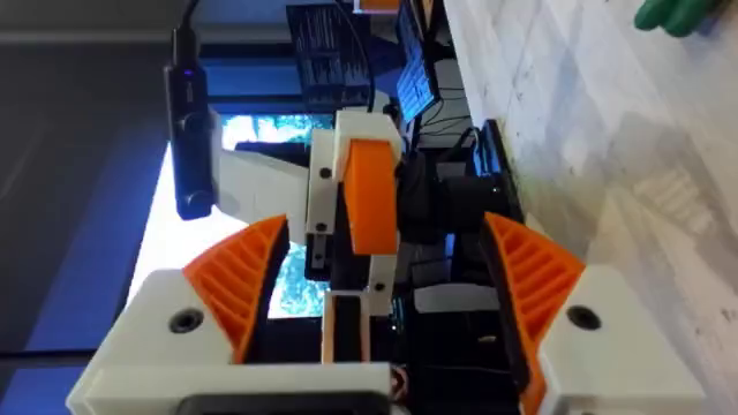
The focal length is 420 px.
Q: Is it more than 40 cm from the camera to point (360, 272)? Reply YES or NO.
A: NO.
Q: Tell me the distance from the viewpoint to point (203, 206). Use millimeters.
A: Around 317 mm.
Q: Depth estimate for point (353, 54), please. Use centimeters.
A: Around 148.2 cm.
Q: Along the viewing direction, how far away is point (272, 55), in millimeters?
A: Around 2224 mm.
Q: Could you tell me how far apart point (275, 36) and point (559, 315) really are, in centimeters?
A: Around 232.6 cm.
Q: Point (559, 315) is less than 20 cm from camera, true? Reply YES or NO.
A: YES.
